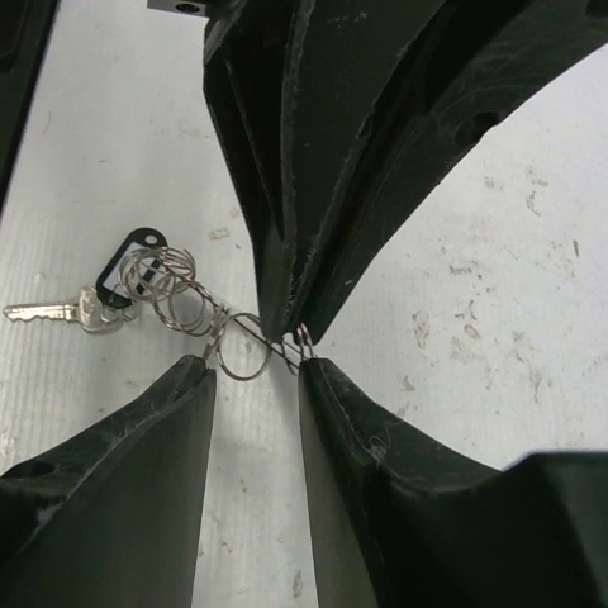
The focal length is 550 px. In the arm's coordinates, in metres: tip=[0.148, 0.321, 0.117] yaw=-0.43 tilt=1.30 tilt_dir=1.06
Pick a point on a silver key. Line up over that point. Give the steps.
Silver key: pixel (81, 310)
Spot straight below the gripper: (193, 441)
Gap right in the picture ≈ -0.057 m
Gap up in the picture ≈ 0.059 m
Picture right, in the arm's axes = (cos(yaw), sin(yaw)) = (cos(-0.43), sin(-0.43)) = (0.909, -0.417)
Picture up, in the arm's axes = (-sin(yaw), cos(yaw)) = (0.417, 0.909)
Move = gap right × picture right + gap up × picture up = -0.057 × (0.909, -0.417) + 0.059 × (0.417, 0.909) = (-0.027, 0.077) m
Target = tip + move = (0.148, 0.321) + (-0.027, 0.077) = (0.121, 0.398) m
Distance to move = √((-0.027)² + 0.077²) = 0.082 m
Lined up to begin with (within 0.02 m)? 0.082 ≥ 0.02, so no
